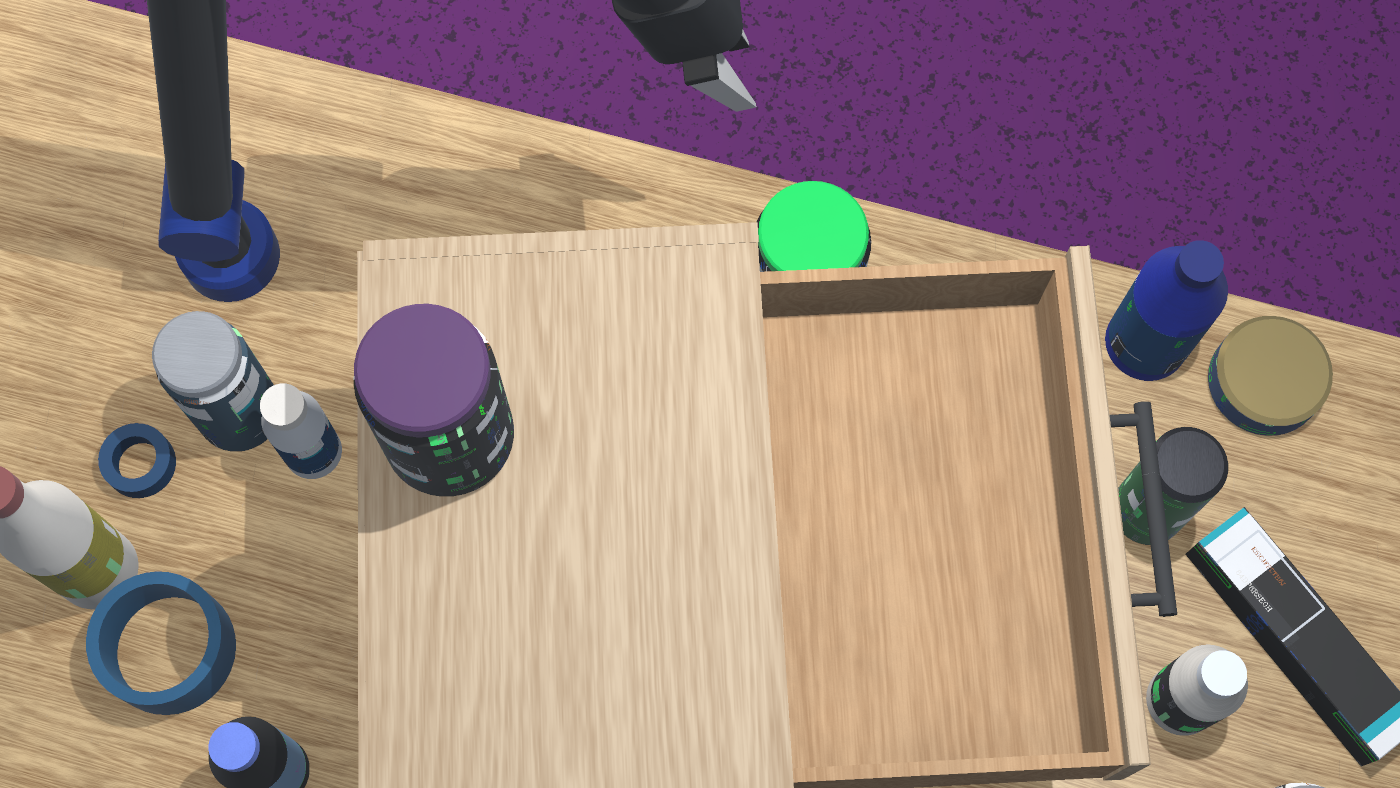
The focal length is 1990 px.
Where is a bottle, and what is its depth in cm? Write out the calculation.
Location: (1167, 310)
Endpoints: (1133, 283), (1204, 334)
Apparent size = √((1204 − 1133)² + (334 − 283)²) = 87 px
Actual size ≈ 6.0 cm
Depth = focal length × actual size ÷ apparent size = 1990 × 6.0 ÷ 87 = 137.2 cm
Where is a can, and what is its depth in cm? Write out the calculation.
Location: (1270, 375)
Endpoints: (1227, 418), (1312, 333)
Apparent size = √((1312 − 1227)² + (418 − 333)²) = 120 px
Actual size ≈ 9.0 cm
Depth = focal length × actual size ÷ apparent size = 1990 × 9.0 ÷ 120 = 149.2 cm
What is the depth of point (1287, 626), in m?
1.400
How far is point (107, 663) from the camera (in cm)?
139.3
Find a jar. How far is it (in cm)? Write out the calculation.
Location: (434, 399)
Endpoints: (367, 422), (500, 378)
Apparent size = √((500 − 367)² + (422 − 378)²) = 140 px
Actual size ≈ 7.3 cm
Depth = focal length × actual size ÷ apparent size = 1990 × 7.3 ÷ 140 = 103.8 cm
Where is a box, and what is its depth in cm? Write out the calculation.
Location: (1301, 636)
Endpoints: (1275, 662), (1334, 613)
Apparent size = √((1334 − 1275)² + (662 − 613)²) = 77 px
Actual size ≈ 5.3 cm
Depth = focal length × actual size ÷ apparent size = 1990 × 5.3 ÷ 77 = 137.0 cm
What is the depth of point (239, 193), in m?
1.423
